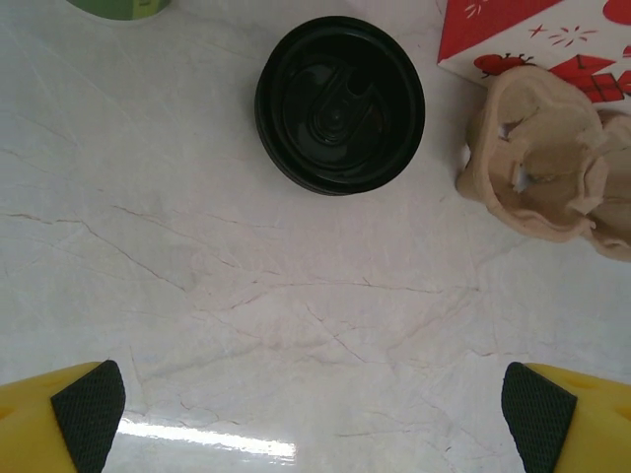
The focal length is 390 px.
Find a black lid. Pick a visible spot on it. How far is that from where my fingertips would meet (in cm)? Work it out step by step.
Where the fingertips would meet: at (313, 384), depth ≈ 9.3 cm
Black lid: at (340, 103), depth ≈ 21.3 cm
Ahead = object depth - fingertip depth = 21.3 - 9.3 = 12.0 cm
Right of the fingertips ≈ 1.6 cm
Down from the fingertips ≈ -10.9 cm
Distance = √(ahead² + right² + down²) = √(12.0² + 1.6² + (-10.9)²) = 16.3 cm
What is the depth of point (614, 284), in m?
0.363
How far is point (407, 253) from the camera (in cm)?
26.2
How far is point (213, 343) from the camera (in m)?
0.212
